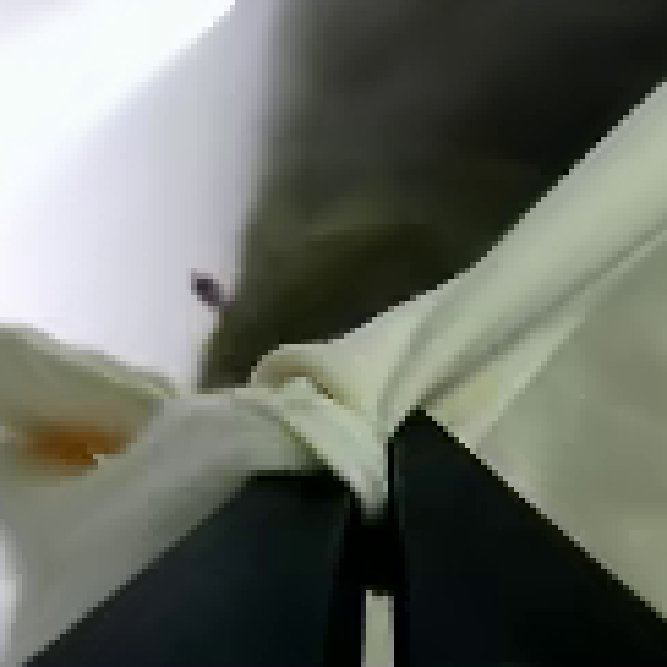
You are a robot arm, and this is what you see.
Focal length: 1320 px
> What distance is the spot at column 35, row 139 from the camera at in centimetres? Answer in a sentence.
It's 44.2 centimetres away.
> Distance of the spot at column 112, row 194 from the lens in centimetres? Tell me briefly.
Looks like 44.8 centimetres.
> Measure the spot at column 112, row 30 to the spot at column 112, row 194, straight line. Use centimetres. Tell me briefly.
Straight line: 6.0 centimetres.
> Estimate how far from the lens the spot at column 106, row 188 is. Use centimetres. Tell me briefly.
44.8 centimetres.
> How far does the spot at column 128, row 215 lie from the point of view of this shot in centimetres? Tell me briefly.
Roughly 44.9 centimetres.
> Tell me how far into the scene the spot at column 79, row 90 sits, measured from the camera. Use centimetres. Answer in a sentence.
The camera is 45.0 centimetres from the spot at column 79, row 90.
